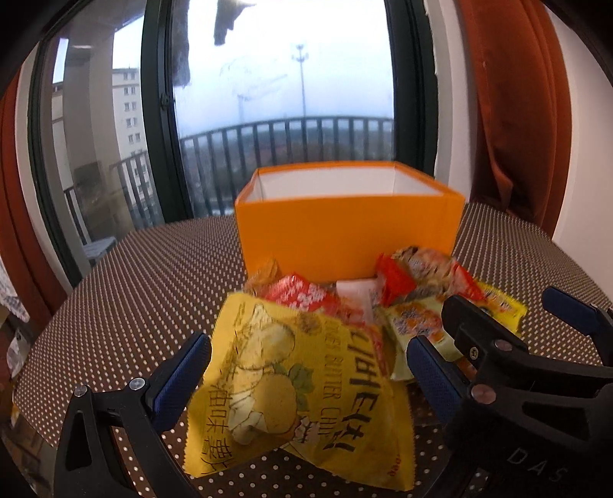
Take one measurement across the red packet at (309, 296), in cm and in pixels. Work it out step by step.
Actual size ≈ 7.4 cm
Opposite edges: (272, 284), (339, 306)
Size in the image = √((339 − 272)² + (306 − 284)²) = 71 px
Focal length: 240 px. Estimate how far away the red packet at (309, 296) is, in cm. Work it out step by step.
Depth = focal length × actual size / size in the image = 240 × 7.4 / 71 = 25.0 cm
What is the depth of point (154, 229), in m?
0.544
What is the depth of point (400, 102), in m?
0.566
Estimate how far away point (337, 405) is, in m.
0.111
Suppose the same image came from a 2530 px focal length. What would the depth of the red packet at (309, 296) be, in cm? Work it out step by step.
Depth = focal length × actual size / size in the image = 2530 × 7.4 / 71 = 263.7 cm
